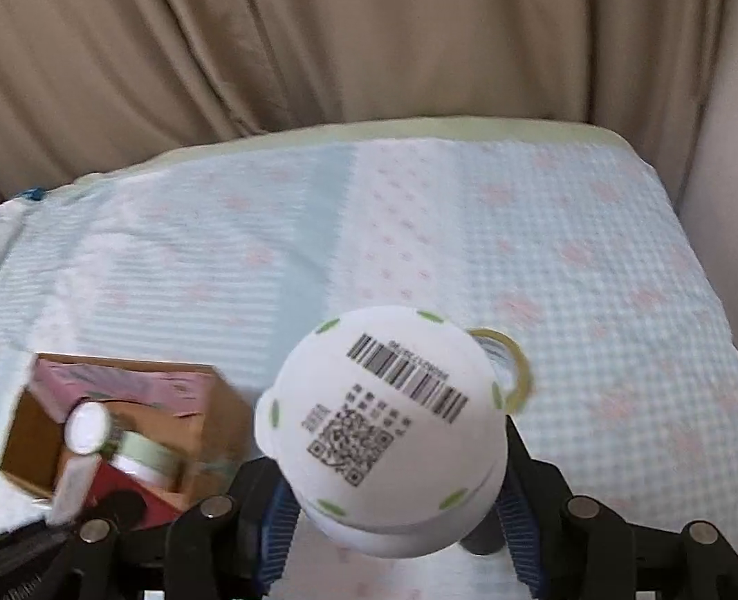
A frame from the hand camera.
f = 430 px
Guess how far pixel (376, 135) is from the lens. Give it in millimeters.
737 mm.
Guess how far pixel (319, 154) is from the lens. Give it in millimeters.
728 mm.
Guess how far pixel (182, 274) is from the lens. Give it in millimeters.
608 mm.
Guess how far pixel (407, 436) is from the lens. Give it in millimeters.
73 mm.
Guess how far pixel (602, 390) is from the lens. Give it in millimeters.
383 mm.
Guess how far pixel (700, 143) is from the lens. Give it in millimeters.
599 mm.
